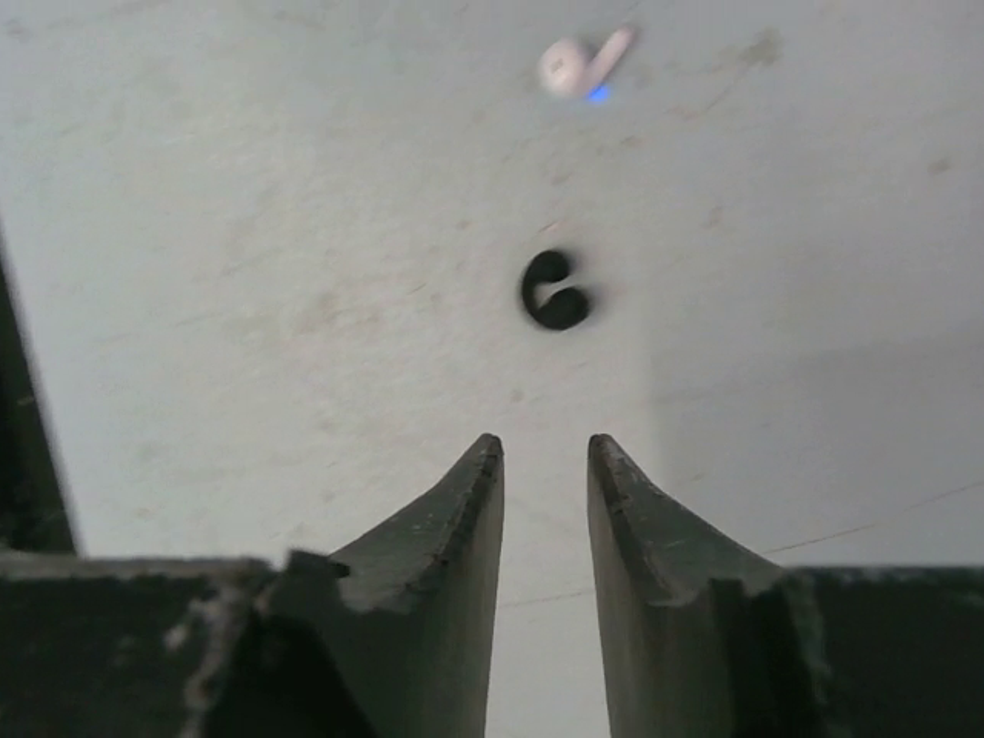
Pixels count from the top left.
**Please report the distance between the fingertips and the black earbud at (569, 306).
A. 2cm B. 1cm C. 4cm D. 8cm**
D.

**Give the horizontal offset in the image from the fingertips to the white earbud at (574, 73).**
1cm to the right

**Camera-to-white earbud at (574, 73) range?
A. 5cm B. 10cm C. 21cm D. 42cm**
C.

